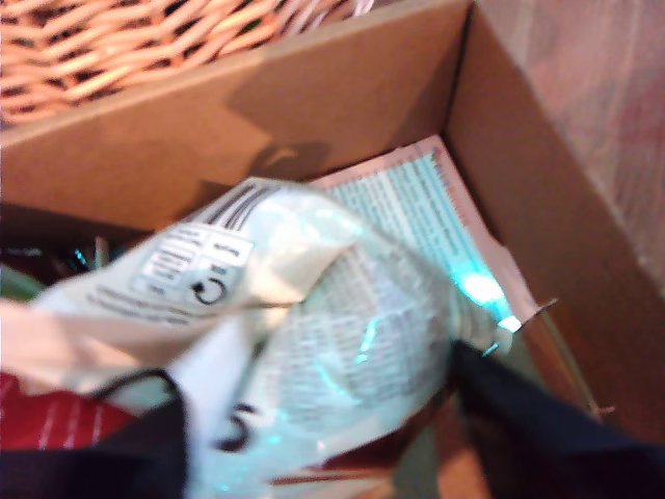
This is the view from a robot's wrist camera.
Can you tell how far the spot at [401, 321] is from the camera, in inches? 4.0
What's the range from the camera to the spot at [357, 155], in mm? 179
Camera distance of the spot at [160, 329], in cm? 9.6
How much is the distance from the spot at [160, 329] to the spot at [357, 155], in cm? 10.7
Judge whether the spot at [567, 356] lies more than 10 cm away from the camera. yep
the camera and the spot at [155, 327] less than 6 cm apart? nope
